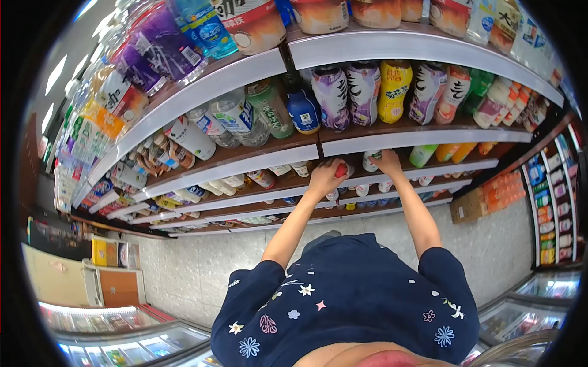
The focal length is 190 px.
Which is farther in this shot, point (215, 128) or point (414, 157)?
point (414, 157)

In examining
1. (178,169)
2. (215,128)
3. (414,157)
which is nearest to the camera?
(215,128)

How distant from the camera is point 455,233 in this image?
1252 millimetres

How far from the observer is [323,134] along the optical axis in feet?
1.431

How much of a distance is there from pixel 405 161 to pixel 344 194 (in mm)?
393

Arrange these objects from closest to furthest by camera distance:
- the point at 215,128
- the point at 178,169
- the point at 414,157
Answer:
the point at 215,128, the point at 178,169, the point at 414,157

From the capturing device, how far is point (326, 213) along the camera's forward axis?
135.5 cm

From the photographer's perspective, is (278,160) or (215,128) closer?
(215,128)

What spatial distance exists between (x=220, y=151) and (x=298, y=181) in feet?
1.252

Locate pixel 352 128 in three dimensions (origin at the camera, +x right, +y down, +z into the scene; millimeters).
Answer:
(113, -161, 418)

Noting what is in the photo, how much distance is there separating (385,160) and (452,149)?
0.326m

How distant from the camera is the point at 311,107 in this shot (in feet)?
1.187

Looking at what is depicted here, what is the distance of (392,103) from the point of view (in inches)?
13.21

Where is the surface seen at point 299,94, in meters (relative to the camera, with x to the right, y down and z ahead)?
(-0.011, -0.201, 0.334)

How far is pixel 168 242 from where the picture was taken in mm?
2138

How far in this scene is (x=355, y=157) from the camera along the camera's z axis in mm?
696

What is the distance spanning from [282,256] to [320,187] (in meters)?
0.207

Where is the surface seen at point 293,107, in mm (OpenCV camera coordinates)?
(-23, -185, 361)

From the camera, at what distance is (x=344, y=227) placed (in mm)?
1528

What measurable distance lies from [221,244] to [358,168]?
5.587 ft

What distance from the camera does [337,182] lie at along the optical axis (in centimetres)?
54.7

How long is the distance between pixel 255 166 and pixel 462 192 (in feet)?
5.058
